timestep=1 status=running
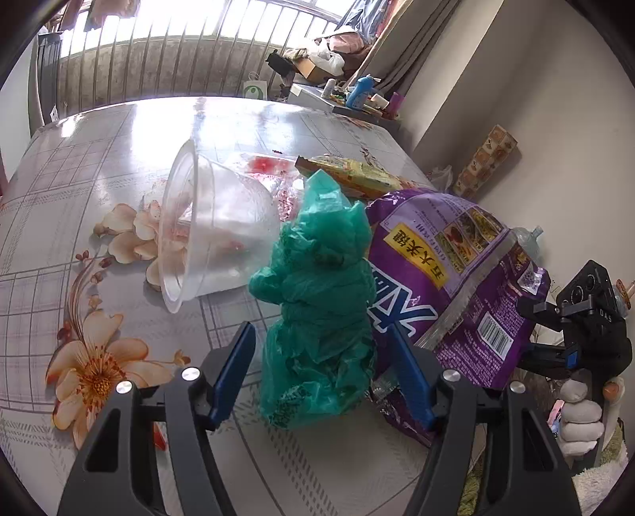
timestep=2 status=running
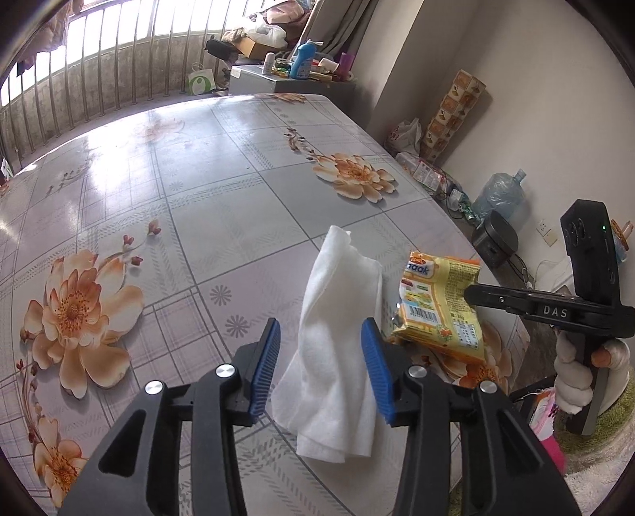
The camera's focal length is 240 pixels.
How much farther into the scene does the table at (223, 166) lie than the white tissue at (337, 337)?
7.3 centimeters.

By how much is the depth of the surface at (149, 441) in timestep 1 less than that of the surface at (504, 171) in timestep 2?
110.6 centimeters.

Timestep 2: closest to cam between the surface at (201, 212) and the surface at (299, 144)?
The surface at (201, 212).

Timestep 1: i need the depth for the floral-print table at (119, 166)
16.6 centimeters.

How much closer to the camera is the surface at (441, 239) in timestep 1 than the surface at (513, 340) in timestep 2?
2.6 centimeters.

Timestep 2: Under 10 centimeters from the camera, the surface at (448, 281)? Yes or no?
No.

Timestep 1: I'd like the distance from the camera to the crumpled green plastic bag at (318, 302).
9.5 centimeters.

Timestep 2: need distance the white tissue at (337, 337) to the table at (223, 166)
19.0 centimeters.

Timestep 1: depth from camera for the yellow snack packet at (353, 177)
19.6 centimeters.

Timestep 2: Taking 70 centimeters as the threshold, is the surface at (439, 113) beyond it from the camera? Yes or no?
Yes.

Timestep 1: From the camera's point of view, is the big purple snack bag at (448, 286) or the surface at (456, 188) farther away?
The surface at (456, 188).

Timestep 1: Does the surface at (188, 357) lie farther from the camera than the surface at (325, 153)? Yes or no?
No.

